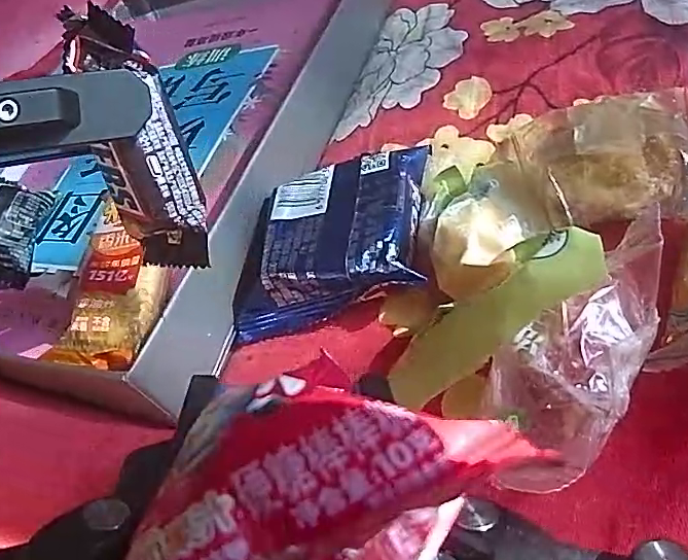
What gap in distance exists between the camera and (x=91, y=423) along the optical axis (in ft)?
0.727

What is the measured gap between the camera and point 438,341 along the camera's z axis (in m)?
0.171

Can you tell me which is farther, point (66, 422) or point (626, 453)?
point (66, 422)

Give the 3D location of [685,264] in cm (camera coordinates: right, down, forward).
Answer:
(9.4, -0.3, 15.6)

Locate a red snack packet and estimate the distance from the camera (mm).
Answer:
(288,528), 74 mm

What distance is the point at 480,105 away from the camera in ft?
0.797

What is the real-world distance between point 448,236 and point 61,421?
16.3 centimetres

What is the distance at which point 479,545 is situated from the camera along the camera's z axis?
0.253ft

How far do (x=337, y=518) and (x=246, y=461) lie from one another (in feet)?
0.051

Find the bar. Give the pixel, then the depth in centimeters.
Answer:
(159,158), 16.1 centimeters

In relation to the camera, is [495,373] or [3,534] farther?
[3,534]

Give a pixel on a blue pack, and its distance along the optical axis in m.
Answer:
[340,231], 0.206 m

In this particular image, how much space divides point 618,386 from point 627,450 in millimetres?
22

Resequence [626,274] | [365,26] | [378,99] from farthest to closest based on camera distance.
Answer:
[365,26] > [378,99] > [626,274]

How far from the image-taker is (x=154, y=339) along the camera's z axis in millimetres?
192

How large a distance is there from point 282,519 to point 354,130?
0.719ft

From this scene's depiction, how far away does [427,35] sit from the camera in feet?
0.973

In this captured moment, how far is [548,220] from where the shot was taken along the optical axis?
0.186m

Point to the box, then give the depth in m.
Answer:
[299,127], 0.258 m

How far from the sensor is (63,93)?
0.455 feet

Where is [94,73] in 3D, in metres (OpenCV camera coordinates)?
(-0.064, -0.052, 0.147)
